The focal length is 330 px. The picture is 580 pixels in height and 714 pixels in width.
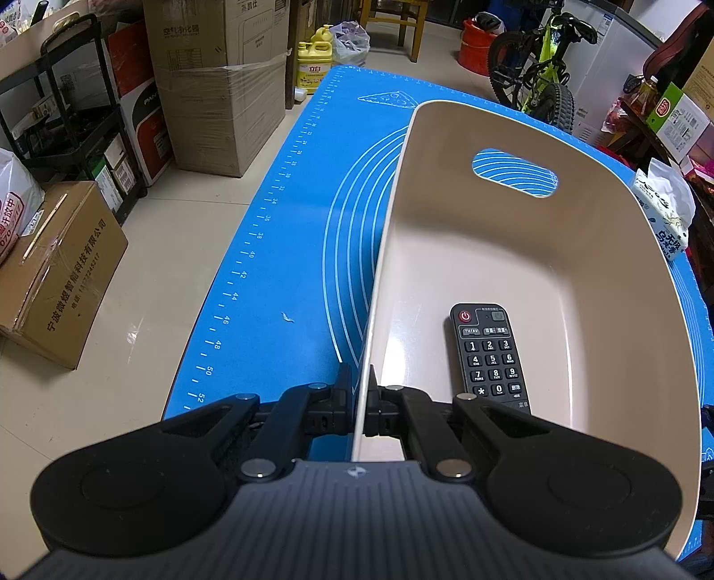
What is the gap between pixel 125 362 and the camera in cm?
60.7

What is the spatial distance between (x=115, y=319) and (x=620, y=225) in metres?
0.925

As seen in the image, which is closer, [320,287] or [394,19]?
[320,287]

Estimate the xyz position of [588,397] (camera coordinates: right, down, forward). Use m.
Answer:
(0.187, 0.086, 0.213)

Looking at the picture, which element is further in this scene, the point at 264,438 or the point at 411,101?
the point at 411,101

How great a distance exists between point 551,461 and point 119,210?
1039 mm

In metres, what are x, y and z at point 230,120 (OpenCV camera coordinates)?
(-0.333, -0.448, 0.743)

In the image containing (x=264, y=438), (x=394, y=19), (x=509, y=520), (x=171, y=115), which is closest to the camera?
(x=509, y=520)

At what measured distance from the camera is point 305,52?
104.9cm

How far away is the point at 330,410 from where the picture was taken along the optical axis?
9.5cm

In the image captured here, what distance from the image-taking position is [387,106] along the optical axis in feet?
1.306

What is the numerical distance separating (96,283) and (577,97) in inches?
71.35

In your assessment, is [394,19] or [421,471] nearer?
[421,471]

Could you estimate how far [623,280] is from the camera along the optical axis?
0.671 ft

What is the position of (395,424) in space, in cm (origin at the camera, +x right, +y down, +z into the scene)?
(1.1, 4.0, 9.4)

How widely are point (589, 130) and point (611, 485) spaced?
163.2cm

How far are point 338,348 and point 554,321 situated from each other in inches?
7.53

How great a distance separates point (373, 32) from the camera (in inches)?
70.83

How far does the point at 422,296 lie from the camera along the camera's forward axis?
254 millimetres

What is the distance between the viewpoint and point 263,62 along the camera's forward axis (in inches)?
29.11

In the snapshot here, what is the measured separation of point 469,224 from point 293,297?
6.57 inches

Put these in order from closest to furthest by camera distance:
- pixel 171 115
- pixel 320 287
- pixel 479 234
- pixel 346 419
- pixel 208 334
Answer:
pixel 346 419 → pixel 208 334 → pixel 320 287 → pixel 479 234 → pixel 171 115

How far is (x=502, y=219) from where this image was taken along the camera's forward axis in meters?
0.277
